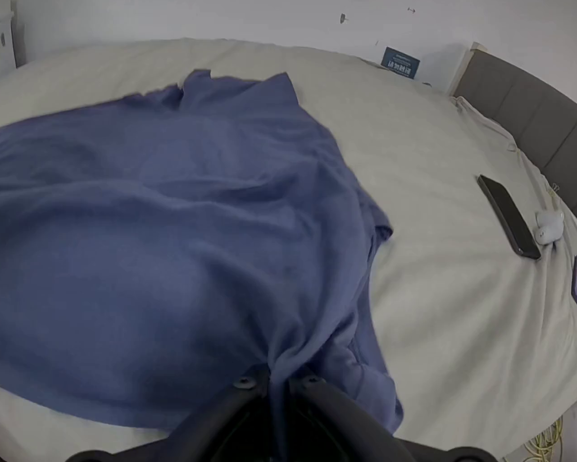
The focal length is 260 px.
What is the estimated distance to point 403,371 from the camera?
0.444 ft

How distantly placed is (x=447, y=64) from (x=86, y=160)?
1.42m

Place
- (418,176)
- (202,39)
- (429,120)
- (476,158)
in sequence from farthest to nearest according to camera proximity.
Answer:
(202,39), (429,120), (476,158), (418,176)

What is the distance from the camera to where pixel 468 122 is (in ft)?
1.97

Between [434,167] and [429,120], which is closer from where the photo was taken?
[434,167]

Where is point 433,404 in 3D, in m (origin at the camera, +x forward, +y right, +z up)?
(0.123, 0.096, -0.109)

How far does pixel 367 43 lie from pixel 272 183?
1116 mm

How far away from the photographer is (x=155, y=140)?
0.739 ft

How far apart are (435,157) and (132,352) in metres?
0.44

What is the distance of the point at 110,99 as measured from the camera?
0.939 ft

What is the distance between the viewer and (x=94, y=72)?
382mm

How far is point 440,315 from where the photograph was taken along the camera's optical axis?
0.545ft

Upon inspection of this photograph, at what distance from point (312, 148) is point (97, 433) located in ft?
0.95

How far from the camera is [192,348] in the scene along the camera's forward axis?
126 mm

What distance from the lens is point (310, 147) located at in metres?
0.25

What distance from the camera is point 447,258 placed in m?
0.21

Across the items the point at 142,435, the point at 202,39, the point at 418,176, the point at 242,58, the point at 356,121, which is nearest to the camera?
the point at 142,435

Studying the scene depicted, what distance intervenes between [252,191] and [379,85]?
59.1 centimetres

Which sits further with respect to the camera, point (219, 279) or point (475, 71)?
point (475, 71)

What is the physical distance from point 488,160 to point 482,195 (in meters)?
0.20

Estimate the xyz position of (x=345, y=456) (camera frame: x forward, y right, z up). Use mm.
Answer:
(48, 15, -57)

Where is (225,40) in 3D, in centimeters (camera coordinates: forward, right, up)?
(76.9, -22.4, 70.9)

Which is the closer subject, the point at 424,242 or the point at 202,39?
the point at 424,242
